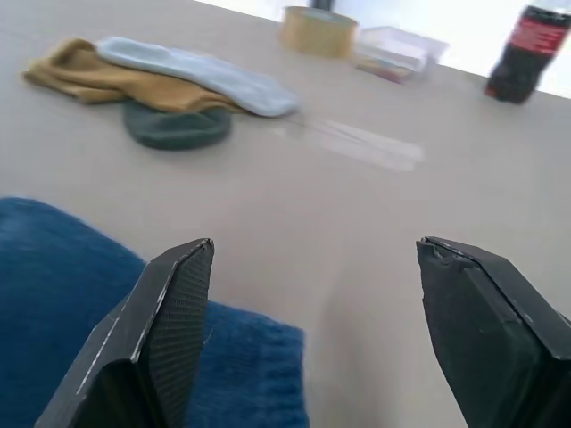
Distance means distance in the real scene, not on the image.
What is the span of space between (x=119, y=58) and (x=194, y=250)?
0.878 ft

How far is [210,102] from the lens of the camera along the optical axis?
279mm

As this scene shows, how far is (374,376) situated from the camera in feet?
0.41

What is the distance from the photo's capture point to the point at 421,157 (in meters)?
0.29

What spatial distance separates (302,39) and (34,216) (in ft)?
1.46

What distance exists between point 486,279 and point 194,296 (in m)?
0.06

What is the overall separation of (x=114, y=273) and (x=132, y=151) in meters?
0.12

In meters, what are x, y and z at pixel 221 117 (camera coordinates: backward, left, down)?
(-0.267, 0.045, -0.074)

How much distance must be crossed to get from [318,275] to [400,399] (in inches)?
2.41

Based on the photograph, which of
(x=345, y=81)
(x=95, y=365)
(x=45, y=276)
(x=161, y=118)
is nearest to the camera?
(x=95, y=365)

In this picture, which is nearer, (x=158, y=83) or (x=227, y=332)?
(x=227, y=332)

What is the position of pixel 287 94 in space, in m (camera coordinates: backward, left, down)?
(-0.320, -0.006, -0.108)

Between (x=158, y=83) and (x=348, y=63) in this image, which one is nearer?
(x=158, y=83)

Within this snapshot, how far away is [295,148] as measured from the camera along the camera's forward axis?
10.40 inches

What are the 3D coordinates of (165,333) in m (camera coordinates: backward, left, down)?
(-0.065, 0.021, 0.022)

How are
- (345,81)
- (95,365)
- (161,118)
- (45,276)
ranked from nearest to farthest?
(95,365) → (45,276) → (161,118) → (345,81)

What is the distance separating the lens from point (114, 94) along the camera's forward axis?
0.27 m

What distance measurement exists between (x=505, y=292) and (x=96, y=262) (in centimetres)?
13.0

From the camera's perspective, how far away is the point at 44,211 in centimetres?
14.2

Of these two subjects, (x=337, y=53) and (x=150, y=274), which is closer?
(x=150, y=274)

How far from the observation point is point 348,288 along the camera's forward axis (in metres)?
0.16

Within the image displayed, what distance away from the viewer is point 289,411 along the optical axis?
10.8 cm

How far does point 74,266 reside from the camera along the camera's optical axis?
0.419ft
